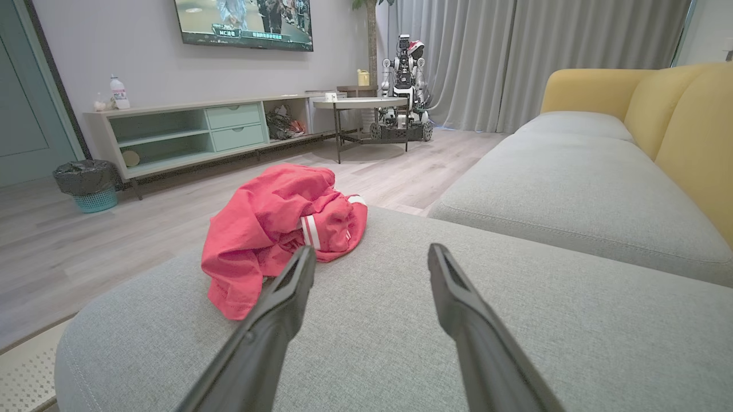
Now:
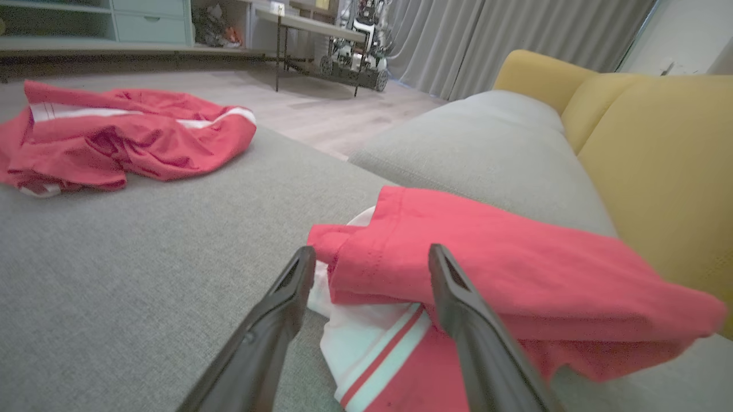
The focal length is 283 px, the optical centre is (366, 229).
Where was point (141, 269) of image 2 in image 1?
[345, 325]
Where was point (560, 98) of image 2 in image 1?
[618, 103]
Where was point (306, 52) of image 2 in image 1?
[356, 123]
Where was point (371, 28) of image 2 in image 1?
[410, 90]
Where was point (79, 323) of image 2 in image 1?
[325, 364]
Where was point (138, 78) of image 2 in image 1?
[232, 177]
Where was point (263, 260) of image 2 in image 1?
[419, 309]
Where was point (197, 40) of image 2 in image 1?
[271, 137]
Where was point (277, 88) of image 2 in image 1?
[339, 160]
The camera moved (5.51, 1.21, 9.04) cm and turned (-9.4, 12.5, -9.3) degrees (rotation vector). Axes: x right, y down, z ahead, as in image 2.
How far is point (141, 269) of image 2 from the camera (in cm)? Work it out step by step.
Same point in image 1: (345, 325)
Lens distortion: small
With the camera's turn undone = (345, 325) rotated by (9.4, -12.5, 9.3) degrees = (271, 269)
Parallax in x = 271 - 141 = 130 px
Pixels from centre = 271 - 366 = -95 px
Depth = (focal length * move right - pixels from centre * move ahead) / parallax = (283 * 5.51 - (-95) * 9.04) / 130 = (1559.33 - (-858.8)) / 130 = 2418.13 / 130 = 18.6 cm
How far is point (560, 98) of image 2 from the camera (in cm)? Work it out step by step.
Same point in image 1: (618, 103)
Lens distortion: too large to triangulate
Depth by eye ~ 214.6 cm
